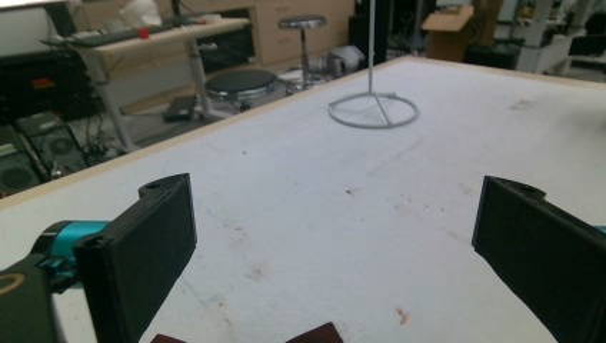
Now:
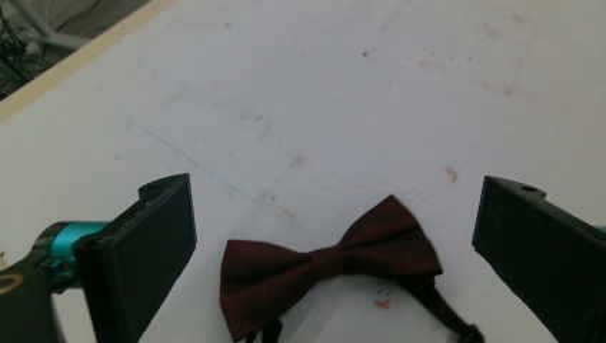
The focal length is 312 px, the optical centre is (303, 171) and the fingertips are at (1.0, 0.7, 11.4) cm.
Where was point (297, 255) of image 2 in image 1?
out of view
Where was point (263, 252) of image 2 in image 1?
out of view
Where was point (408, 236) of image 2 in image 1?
out of view
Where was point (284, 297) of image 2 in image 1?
out of view
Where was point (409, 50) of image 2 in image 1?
[388, 194]
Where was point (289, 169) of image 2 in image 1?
[246, 279]
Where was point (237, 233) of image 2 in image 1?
[173, 332]
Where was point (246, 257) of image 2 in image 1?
out of view
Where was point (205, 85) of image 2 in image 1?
[206, 194]
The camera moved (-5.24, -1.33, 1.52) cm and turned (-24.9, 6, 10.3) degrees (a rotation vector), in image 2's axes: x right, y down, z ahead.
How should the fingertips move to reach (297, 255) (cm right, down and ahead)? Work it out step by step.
In image 1: out of view, so can't triangulate
Estimated depth ~ 17.4 cm
Right of the camera = (x - centre x) * depth / focal length = (297 - 303) * 17.4 / 312 = -0.3 cm
Down from the camera = (y - centre y) * depth / focal length = (255 - 171) * 17.4 / 312 = 4.7 cm
Offset = (right, down, depth) - fingertips = (-0.3, 4.7, 17.4) - (1.0, 0.7, 11.4) = (-1.3, 4.0, 6.0) cm
Between the fingers? no
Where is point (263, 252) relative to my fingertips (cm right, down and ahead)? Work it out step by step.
In image 1: out of view, so can't triangulate
Estimated depth ~ 17.9 cm
Right of the camera = (x - centre x) * depth / focal length = (263 - 303) * 17.9 / 312 = -2.3 cm
Down from the camera = (y - centre y) * depth / focal length = (252 - 171) * 17.9 / 312 = 4.6 cm
Offset = (right, down, depth) - fingertips = (-2.3, 4.6, 17.9) - (1.0, 0.7, 11.4) = (-3.3, 3.9, 6.5) cm
Between the fingers? no
